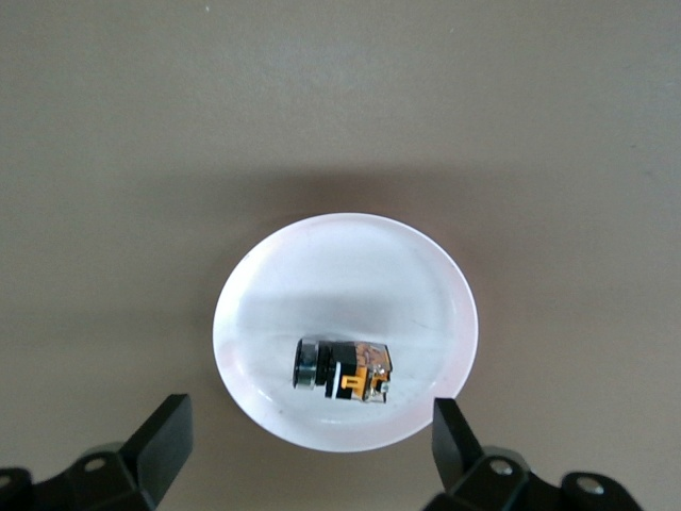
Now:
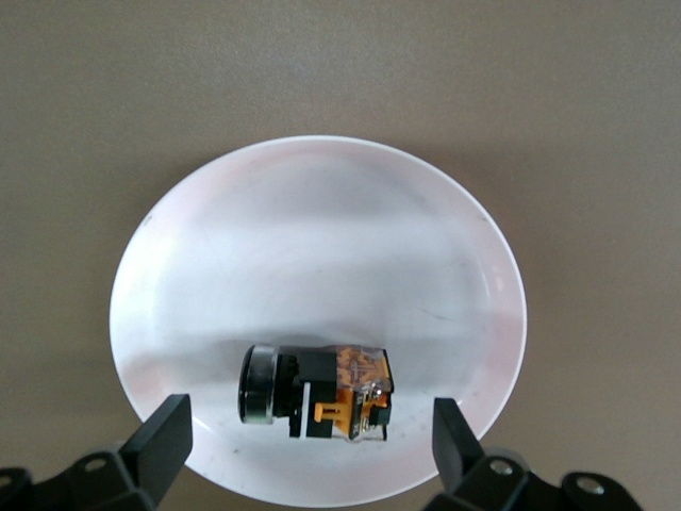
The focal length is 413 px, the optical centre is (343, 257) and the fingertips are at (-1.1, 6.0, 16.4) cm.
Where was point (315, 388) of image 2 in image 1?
[343, 367]
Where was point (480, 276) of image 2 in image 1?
[450, 300]
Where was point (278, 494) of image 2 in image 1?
[310, 440]
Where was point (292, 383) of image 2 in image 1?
[328, 363]
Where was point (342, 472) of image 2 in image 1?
[355, 424]
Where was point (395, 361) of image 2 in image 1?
[393, 352]
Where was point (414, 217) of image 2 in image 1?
[409, 262]
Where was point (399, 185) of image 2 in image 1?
[400, 242]
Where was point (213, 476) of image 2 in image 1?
[267, 426]
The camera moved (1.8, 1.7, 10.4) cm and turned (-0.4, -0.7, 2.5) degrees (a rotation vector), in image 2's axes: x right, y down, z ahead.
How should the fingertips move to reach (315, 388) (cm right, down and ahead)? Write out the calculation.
Same point in image 1: (343, 367)
Lens distortion: small
With the camera's turn undone = (343, 367) rotated by (0.4, 0.7, -2.5) degrees = (353, 364)
Disparity in x = 353 - 315 = 38 px
Pixels from centre = 353 - 343 = 10 px
Depth = (focal length * move right - pixels from centre * move ahead) / disparity = (413 * 1.8 - 10 * 10.4) / 38 = (743.4 - 104) / 38 = 639.4 / 38 = 16.8 cm
Right of the camera = (x - centre x) * depth / focal length = (315 - 343) * 16.8 / 413 = -1.1 cm
Down from the camera = (y - centre y) * depth / focal length = (388 - 257) * 16.8 / 413 = 5.3 cm
From the fingertips = (right, down, depth) - fingertips = (-1.1, 5.3, 16.8) - (-1.1, 6.0, 16.4) = (0.0, -0.7, 0.4) cm
Would closing now pinch that exact spot? yes
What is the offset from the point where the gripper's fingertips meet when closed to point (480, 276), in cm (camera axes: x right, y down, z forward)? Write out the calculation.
Same point in image 1: (450, 300)
Lens distortion: small
With the camera's turn undone = (450, 300) rotated by (0.4, 0.7, -2.5) degrees = (457, 292)
Disparity in x = 457 - 480 = -23 px
Pixels from centre = 457 - 343 = 114 px
Depth = (focal length * move right - pixels from centre * move ahead) / disparity = (413 * 1.8 - 114 * 10.4) / (-23) = (743.4 - 1185.6) / (-23) = -442.2 / (-23) = 19.2 cm
Right of the camera = (x - centre x) * depth / focal length = (480 - 343) * 19.2 / 413 = 6.4 cm
Down from the camera = (y - centre y) * depth / focal length = (276 - 257) * 19.2 / 413 = 0.9 cm
From the fingertips = (right, down, depth) - fingertips = (6.4, 0.9, 19.2) - (-1.1, 6.0, 16.4) = (7.5, -5.1, 2.8) cm
Would closing now pinch that exact spot? no
